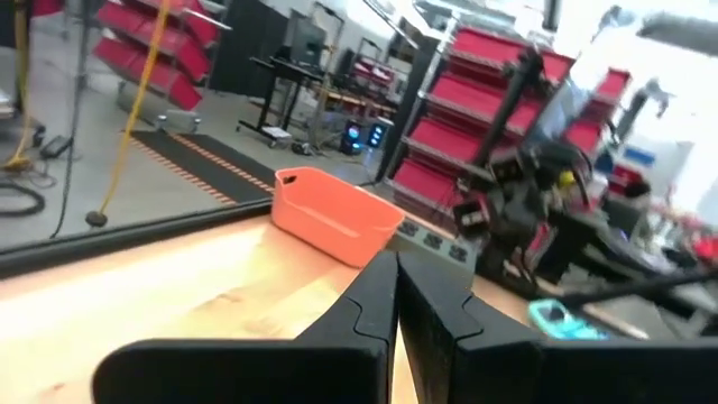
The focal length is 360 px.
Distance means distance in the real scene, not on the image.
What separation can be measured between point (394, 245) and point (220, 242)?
300mm

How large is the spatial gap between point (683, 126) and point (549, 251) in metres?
3.78

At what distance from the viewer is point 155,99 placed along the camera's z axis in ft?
11.37

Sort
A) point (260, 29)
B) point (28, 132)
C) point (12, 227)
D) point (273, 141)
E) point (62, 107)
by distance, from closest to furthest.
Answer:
point (12, 227) < point (28, 132) < point (62, 107) < point (273, 141) < point (260, 29)

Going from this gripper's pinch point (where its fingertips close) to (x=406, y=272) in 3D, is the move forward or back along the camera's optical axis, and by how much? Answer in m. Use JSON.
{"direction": "back", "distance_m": 0.022}

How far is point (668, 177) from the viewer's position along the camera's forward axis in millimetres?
3694

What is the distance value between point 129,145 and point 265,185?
110.4 cm

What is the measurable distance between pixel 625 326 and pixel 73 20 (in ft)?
16.05

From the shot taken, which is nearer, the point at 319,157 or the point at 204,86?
the point at 204,86

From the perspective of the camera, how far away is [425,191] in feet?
8.66

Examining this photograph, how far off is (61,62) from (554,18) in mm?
4943

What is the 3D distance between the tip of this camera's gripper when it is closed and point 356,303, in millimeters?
40

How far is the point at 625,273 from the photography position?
98.1cm

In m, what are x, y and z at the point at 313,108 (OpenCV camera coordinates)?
(-0.636, -1.279, 4.779)

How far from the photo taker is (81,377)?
0.820ft

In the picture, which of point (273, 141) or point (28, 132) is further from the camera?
point (273, 141)

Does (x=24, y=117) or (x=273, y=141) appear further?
(x=273, y=141)

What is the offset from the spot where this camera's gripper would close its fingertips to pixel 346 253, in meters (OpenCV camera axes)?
(-0.034, 0.051, 0.429)

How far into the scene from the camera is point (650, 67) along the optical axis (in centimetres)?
369.5

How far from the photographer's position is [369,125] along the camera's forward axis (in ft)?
16.32

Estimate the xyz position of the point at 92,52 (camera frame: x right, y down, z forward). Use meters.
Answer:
(-2.677, -1.524, 3.572)

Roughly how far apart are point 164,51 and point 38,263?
3.50 meters

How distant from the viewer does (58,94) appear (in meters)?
3.12

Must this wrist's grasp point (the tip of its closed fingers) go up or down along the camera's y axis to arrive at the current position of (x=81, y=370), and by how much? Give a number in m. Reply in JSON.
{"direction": "down", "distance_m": 0.098}

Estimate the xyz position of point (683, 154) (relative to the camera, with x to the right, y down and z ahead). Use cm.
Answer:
(325.3, -51.9, 363.5)

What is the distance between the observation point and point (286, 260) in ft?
1.63

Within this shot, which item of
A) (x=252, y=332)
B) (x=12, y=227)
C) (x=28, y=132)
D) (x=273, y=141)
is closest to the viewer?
(x=252, y=332)
